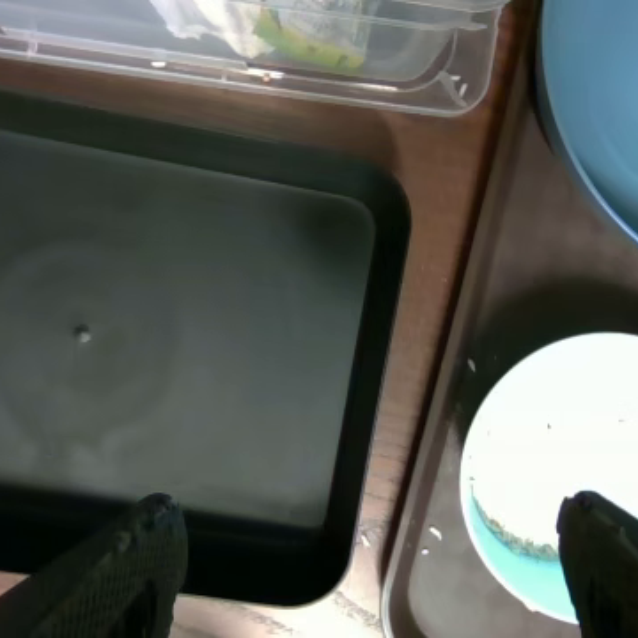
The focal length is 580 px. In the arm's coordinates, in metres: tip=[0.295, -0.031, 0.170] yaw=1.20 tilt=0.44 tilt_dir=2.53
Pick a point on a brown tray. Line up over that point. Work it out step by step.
Brown tray: at (562, 277)
Where the gripper would land: (323, 380)
Error right in the picture ≈ 0.117 m
Error up in the picture ≈ 0.050 m
Picture right, in the arm's axes = (cos(yaw), sin(yaw)) = (cos(1.20), sin(1.20)) = (0.362, 0.932)
Picture up, in the arm's axes = (-sin(yaw), cos(yaw)) = (-0.932, 0.362)
Move = error right * picture right + error up * picture up = 0.117 * (0.362, 0.932) + 0.050 * (-0.932, 0.362) = (-0.004, 0.127) m
Target = tip + move = (0.295, -0.031) + (-0.004, 0.127) = (0.291, 0.096) m
Distance to move = sqrt((-0.004)^2 + 0.127^2) = 0.127 m
Already lined up (within 0.02 m)? 0.127 >= 0.02, so no
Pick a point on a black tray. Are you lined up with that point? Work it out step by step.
Black tray: at (98, 282)
Where the gripper would land: (323, 380)
Error right in the picture ≈ -0.104 m
Error up in the picture ≈ 0.045 m
Picture right, in the arm's axes = (cos(yaw), sin(yaw)) = (cos(1.20), sin(1.20)) = (0.362, 0.932)
Picture up, in the arm's axes = (-sin(yaw), cos(yaw)) = (-0.932, 0.362)
Move = error right * picture right + error up * picture up = -0.104 * (0.362, 0.932) + 0.045 * (-0.932, 0.362) = (-0.080, -0.081) m
Target = tip + move = (0.295, -0.031) + (-0.080, -0.081) = (0.215, -0.112) m
Distance to move = sqrt((-0.080)^2 + (-0.081)^2) = 0.114 m
Lined up (within 0.02 m)? 0.114 >= 0.02, so no
